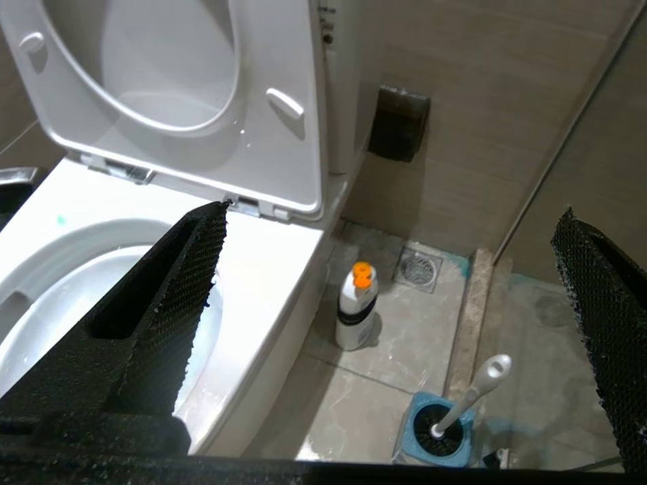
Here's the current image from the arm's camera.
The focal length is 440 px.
Q: Looking at the picture, what's the actual width of the floor drain at column 417, row 268?
A: ~9.6 cm
Q: I need to know which is nearer the camera, the toilet brush at column 435, row 436 or the brush handle.
A: the brush handle
Q: How do the floor drain at column 417, row 268 and the white bottle compare, which is closer to the camera?
A: the white bottle
